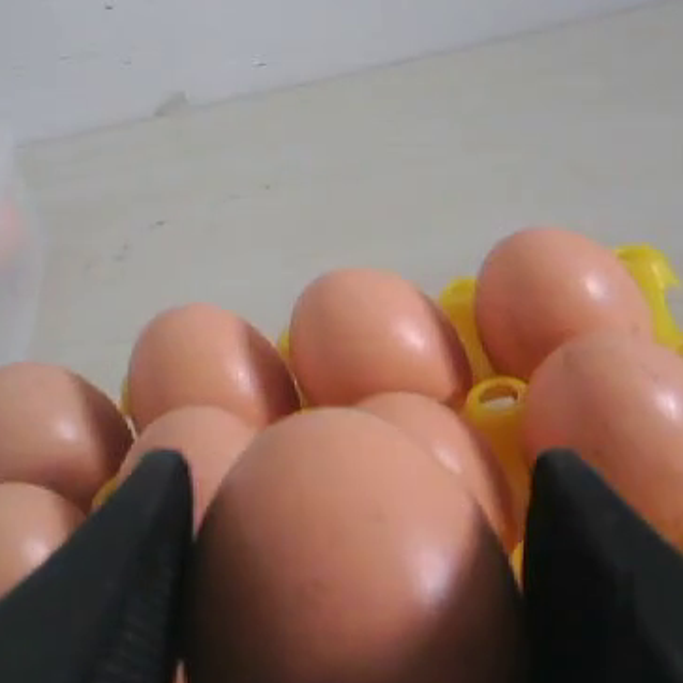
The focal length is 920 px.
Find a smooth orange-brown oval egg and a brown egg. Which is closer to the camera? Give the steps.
Smooth orange-brown oval egg: at (616, 398), depth ≈ 19.0 cm
Brown egg: at (353, 610), depth ≈ 9.3 cm
Comparison: 9.3 < 19.0
Closer to the camera: brown egg
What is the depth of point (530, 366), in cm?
22.7
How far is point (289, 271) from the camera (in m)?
0.385
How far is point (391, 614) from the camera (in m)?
0.093
